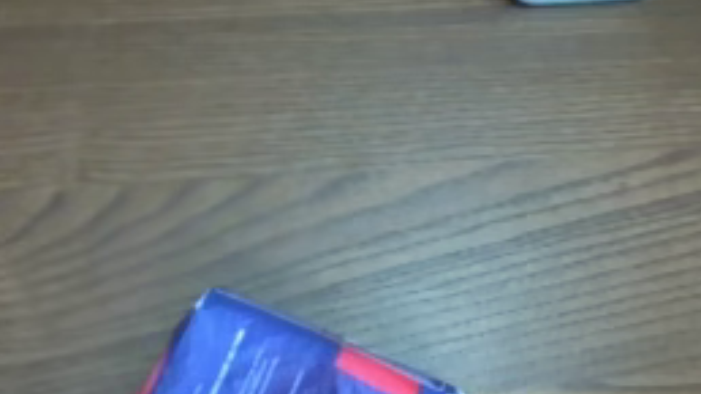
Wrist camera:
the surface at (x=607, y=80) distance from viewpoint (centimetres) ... 48
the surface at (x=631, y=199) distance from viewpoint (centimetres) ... 46
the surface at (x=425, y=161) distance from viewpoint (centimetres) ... 46
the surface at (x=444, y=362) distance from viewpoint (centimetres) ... 43
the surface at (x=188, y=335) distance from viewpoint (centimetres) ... 37
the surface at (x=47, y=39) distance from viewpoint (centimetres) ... 47
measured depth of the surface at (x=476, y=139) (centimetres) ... 47
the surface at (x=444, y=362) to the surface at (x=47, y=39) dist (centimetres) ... 26
